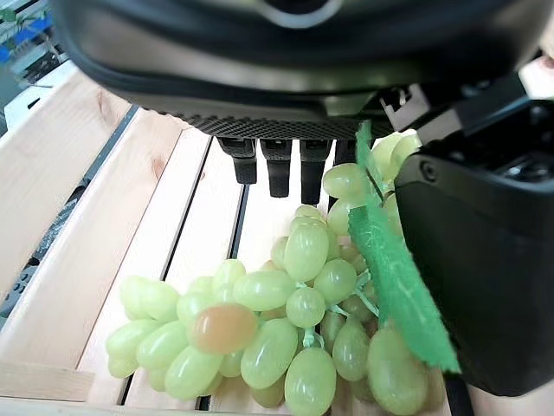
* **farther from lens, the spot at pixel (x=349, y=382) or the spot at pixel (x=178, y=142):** The spot at pixel (x=178, y=142)
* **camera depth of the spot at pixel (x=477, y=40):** 4.4 cm
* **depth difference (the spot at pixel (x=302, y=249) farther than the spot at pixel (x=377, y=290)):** 2.0 cm
